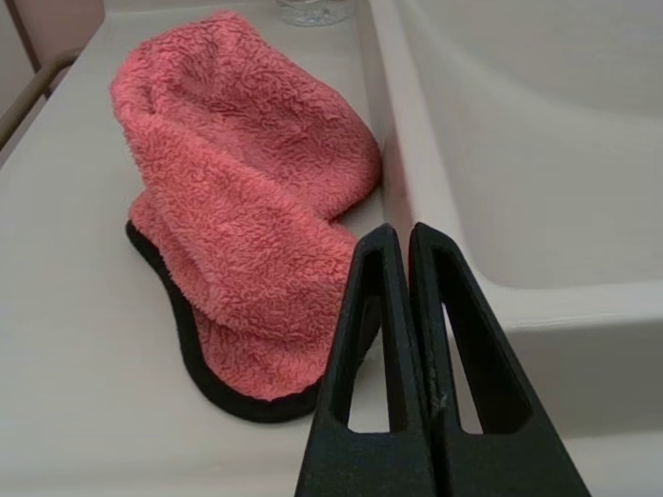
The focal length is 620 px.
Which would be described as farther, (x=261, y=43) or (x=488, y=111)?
(x=488, y=111)

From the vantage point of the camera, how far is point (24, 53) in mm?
585

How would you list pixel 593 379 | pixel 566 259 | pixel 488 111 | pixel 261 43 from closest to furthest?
1. pixel 593 379
2. pixel 261 43
3. pixel 566 259
4. pixel 488 111

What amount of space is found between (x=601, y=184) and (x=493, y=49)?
13.5cm

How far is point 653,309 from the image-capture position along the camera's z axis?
16.4 centimetres

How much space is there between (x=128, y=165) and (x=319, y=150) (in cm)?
14.1

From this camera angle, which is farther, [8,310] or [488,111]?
[488,111]

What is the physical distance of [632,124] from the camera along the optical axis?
0.452 m

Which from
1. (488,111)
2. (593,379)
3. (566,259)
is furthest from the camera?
(488,111)

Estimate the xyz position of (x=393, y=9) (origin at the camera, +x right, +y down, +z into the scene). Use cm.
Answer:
(3.6, -13.7, 36.0)

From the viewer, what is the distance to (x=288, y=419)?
21.0cm

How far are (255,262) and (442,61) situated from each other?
0.305 meters

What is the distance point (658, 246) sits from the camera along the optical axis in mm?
335

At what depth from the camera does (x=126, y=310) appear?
26.5cm

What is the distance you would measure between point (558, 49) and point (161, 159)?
0.357 m

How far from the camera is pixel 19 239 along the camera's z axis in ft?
1.013

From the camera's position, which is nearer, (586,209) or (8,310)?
(8,310)

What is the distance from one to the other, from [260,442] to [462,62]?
341 mm

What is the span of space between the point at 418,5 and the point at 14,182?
28.9cm

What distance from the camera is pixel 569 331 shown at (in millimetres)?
165

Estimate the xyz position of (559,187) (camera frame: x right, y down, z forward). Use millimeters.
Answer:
(142, -38, 384)

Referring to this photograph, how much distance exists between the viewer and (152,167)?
0.198m

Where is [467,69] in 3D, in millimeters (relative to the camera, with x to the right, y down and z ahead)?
(99, -131, 456)
